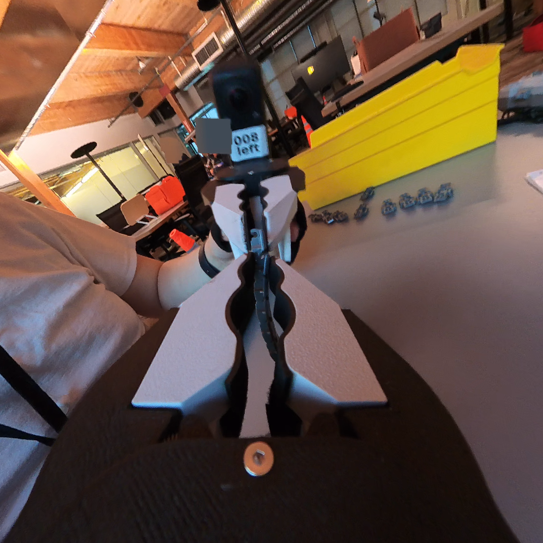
<question>Looking at this photo, what's the depth of the surface at (404, 388) (millimetres)? Number only.</question>
<answer>67</answer>
<question>How far off is the surface at (530, 46) from whoever took this picture (millimetres)? Number only.</question>
<answer>3027</answer>
<question>I'd like the distance from the camera to the surface at (350, 341). I need it in millimetres. Number only.</question>
<answer>81</answer>
